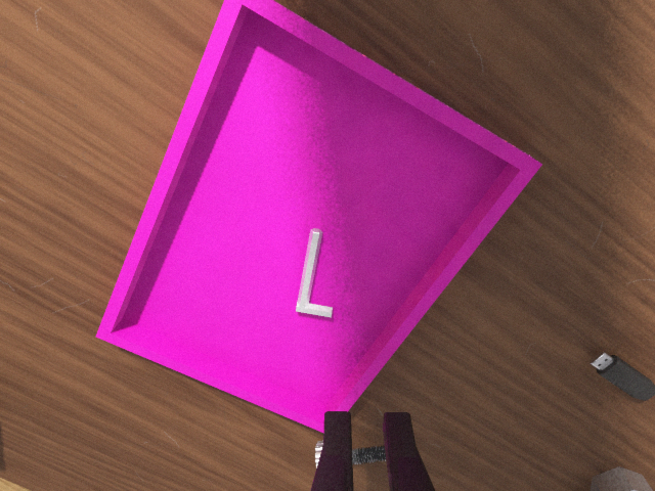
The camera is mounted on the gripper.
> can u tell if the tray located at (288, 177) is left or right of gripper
Left.
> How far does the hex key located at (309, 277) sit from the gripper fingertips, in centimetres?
6.8 cm.
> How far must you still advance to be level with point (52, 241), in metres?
0.074 m.
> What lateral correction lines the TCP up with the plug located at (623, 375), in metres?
0.123 m right.
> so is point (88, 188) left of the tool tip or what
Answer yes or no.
Yes.
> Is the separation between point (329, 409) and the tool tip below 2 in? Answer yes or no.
No.
